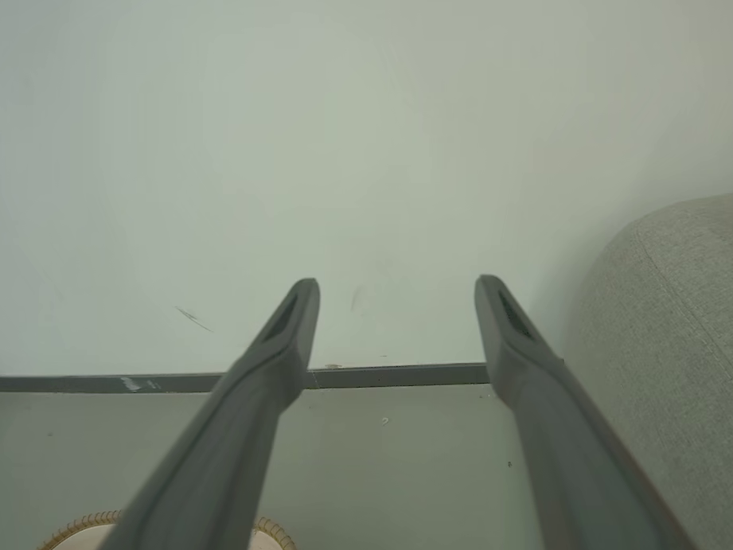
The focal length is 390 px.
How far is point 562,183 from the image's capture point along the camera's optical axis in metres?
0.386

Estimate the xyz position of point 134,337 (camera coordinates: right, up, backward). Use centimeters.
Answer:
(-37.0, -10.0, -63.2)

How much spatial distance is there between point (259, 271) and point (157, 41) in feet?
0.872

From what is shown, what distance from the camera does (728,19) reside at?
28.4 cm

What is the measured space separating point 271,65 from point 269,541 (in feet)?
1.388

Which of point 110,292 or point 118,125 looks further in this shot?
point 110,292

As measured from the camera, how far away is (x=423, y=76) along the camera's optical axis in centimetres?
34.4

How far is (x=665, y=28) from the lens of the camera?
11.62 inches

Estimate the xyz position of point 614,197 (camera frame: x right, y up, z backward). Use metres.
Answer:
(0.249, 0.078, -0.388)

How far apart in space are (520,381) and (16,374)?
98.4cm

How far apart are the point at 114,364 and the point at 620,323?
0.749 metres

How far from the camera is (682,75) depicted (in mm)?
313

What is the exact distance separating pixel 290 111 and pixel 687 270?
0.348 m

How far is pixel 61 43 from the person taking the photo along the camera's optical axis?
365 millimetres

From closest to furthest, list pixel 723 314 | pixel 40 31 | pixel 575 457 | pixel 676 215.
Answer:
pixel 575 457 → pixel 723 314 → pixel 676 215 → pixel 40 31

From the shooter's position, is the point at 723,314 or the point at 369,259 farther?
the point at 369,259

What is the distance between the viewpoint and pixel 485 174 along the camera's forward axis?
391 mm

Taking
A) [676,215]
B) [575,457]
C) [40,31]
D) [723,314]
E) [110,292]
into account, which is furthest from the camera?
[110,292]

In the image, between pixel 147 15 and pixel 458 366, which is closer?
pixel 147 15

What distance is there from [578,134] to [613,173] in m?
0.057

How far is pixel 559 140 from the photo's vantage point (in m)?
0.360

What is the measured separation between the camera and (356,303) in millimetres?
525

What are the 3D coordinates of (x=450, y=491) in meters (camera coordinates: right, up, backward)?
(0.104, -0.269, -0.486)
